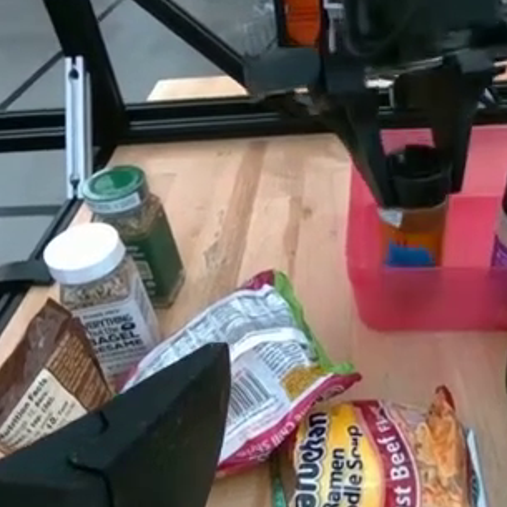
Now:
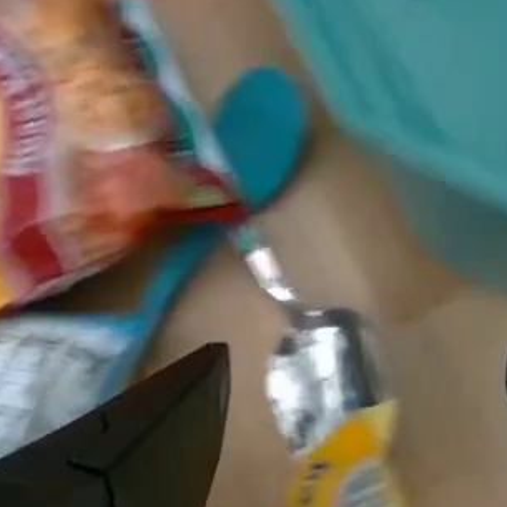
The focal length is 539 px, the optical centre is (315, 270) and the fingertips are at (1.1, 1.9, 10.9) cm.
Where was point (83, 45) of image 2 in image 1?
[456, 482]
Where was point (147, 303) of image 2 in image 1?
out of view
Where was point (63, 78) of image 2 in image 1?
[430, 489]
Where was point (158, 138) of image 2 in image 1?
out of view
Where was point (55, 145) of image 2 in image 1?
out of view
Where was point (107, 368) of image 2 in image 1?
out of view
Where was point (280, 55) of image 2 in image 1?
out of view
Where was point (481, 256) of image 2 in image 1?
out of view
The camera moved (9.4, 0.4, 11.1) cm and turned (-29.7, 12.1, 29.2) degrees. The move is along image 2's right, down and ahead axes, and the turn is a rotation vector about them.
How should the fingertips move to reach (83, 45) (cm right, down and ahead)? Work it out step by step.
In image 1: (456, 482)
Lens distortion: small
With the camera's turn undone = (456, 482) rotated by (29.7, -12.1, -29.2) degrees = (349, 140)
Parallax in x = 349 − 83 = 266 px
Pixels from centre = 349 − 315 = 34 px
Depth = (focal length × move right − pixels from centre × move ahead) / parallax = (539 × 9.4 − 34 × 11.1) / 266 = (5066.6 − 377.4) / 266 = 4689.2 / 266 = 17.6 cm
Right of the camera = (x − centre x) × depth / focal length = (83 − 315) × 17.6 / 539 = -7.6 cm
Down from the camera = (y − centre y) × depth / focal length = (45 − 270) × 17.6 / 539 = -7.3 cm
Offset = (right, down, depth) − fingertips = (-7.6, -7.3, 17.6) − (1.1, 1.9, 10.9) = (-8.7, -9.2, 6.7) cm
Between the fingers? no
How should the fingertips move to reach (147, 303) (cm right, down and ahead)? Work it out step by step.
In image 1: out of view, so can't triangulate
Depth ≈ 17.7 cm
Right of the camera = (x − centre x) × depth / focal length = (147 − 315) × 17.7 / 539 = -5.5 cm
Down from the camera = (y − centre y) × depth / focal length = (303 − 270) × 17.7 / 539 = 1.1 cm
Offset = (right, down, depth) − fingertips = (-5.5, 1.1, 17.7) − (1.1, 1.9, 10.9) = (-6.6, -0.8, 6.8) cm
Between the fingers? no
